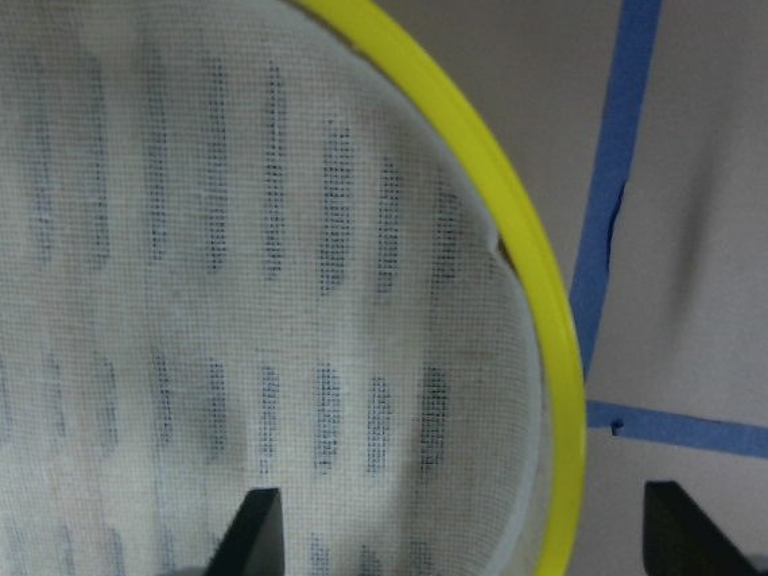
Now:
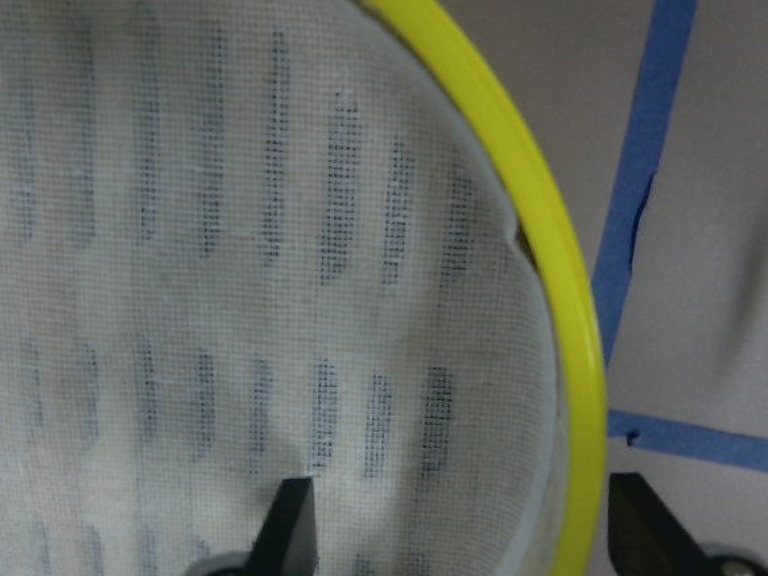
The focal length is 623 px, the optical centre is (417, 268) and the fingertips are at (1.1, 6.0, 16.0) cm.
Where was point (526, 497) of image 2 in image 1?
[518, 485]
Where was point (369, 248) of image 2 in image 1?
[365, 261]
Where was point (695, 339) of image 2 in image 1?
[671, 333]
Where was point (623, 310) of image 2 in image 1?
[602, 309]
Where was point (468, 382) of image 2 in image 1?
[460, 380]
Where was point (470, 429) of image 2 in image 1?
[464, 424]
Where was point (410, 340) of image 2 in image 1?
[405, 344]
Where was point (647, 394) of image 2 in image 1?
[629, 386]
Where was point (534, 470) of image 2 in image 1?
[524, 459]
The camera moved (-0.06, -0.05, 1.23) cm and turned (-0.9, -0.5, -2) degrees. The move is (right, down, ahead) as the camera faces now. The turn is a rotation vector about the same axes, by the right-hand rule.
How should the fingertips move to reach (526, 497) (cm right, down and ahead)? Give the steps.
Same point in image 1: (518, 485)
Lens distortion: small
Without the rotation = (518, 485) rotated by (0.9, 0.5, 2) degrees = (516, 478)
Shift in y = 478 - 497 = -19 px
Pixels from centre = 478 - 268 = 210 px
Depth = (focal length * move down - pixels from centre * move ahead) / shift = (623 * (-0.05) - 210 * 1.23) / (-19) = (-31.15 - 258.3) / (-19) = -289.45 / (-19) = 15.2 cm
Right of the camera = (x - centre x) * depth / focal length = (526 - 417) * 15.2 / 623 = 2.7 cm
Down from the camera = (y - centre y) * depth / focal length = (497 - 268) * 15.2 / 623 = 5.6 cm
Offset = (right, down, depth) - fingertips = (2.7, 5.6, 15.2) - (1.1, 6.0, 16.0) = (1.6, -0.4, -0.8) cm
Between the fingers? yes
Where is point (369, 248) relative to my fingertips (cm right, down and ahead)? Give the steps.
Same point in image 1: (365, 261)
Lens distortion: small
Without the rotation = (365, 261) rotated by (0.9, 0.5, 2) degrees = (371, 250)
Shift in x = 371 - 369 = 2 px, too small to triangulate
Estimated depth ~ 14.0 cm
Right of the camera = (x - centre x) * depth / focal length = (369 - 417) * 14.0 / 623 = -1.1 cm
Down from the camera = (y - centre y) * depth / focal length = (248 - 268) * 14.0 / 623 = -0.4 cm
Offset = (right, down, depth) - fingertips = (-1.1, -0.4, 14.0) - (1.1, 6.0, 16.0) = (-2.2, -6.4, -2.0) cm
Between the fingers? no
